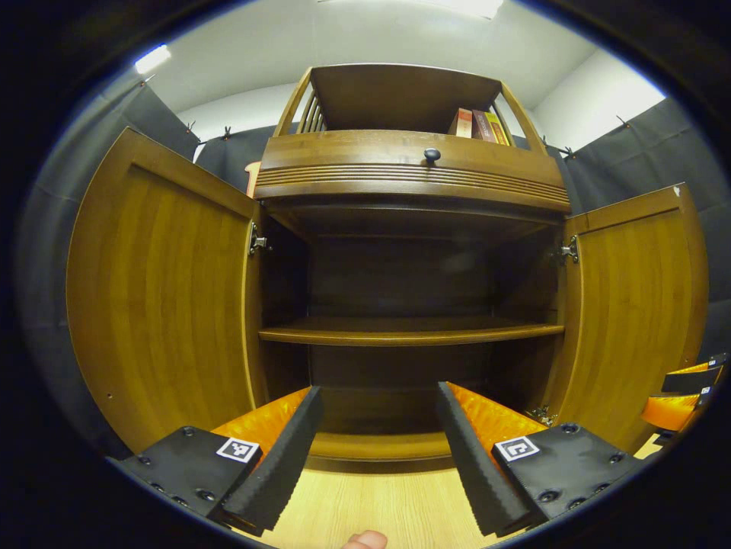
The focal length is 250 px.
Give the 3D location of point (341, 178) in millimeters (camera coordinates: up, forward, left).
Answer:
(155, 320, 35)

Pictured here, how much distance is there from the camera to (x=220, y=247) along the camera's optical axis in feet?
0.89

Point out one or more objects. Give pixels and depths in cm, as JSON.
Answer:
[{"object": "wooden shoe cabinet", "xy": [416, 191], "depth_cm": 31.7}, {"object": "dark knob", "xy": [432, 155], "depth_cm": 31.0}]

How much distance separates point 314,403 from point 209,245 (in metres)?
0.23

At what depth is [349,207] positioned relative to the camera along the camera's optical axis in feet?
1.15

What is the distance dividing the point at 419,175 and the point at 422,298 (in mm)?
419

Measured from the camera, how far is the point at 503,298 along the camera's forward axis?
0.57 metres

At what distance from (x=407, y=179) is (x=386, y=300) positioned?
0.41 metres

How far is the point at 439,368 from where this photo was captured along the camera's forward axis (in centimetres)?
65.2

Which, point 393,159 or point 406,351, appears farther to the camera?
point 406,351

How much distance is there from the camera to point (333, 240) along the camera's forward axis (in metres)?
0.65

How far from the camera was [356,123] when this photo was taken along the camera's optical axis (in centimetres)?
73.5

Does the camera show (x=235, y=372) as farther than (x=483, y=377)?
No

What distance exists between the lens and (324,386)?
25.62 inches

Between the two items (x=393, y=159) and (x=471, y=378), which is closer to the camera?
(x=393, y=159)

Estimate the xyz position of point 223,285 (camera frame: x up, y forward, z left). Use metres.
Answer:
(-0.016, 0.280, 0.186)

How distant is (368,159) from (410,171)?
2.53 inches

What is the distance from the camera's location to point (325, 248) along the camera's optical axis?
2.138 feet
